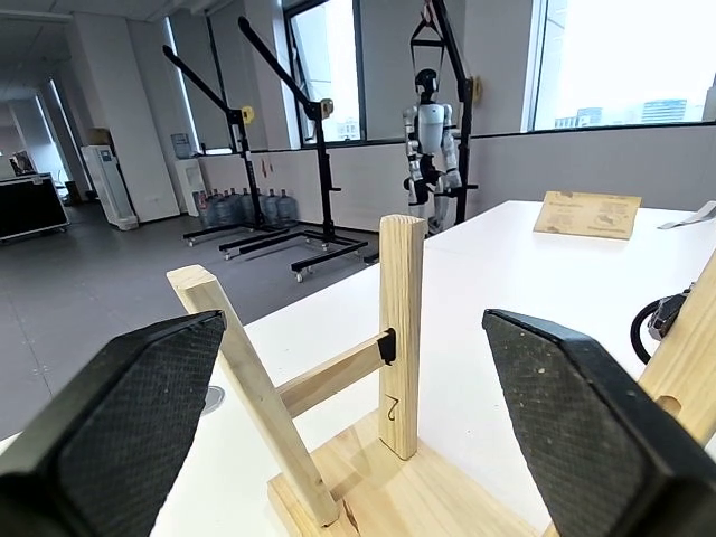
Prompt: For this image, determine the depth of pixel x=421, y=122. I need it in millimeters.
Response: 1977

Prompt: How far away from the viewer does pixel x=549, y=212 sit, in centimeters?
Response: 94.6

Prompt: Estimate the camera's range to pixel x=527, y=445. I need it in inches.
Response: 3.0

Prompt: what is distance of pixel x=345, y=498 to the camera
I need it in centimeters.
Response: 27.2

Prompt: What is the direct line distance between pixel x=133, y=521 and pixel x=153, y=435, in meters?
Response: 0.015

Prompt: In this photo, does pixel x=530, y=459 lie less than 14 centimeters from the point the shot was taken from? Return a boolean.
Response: True

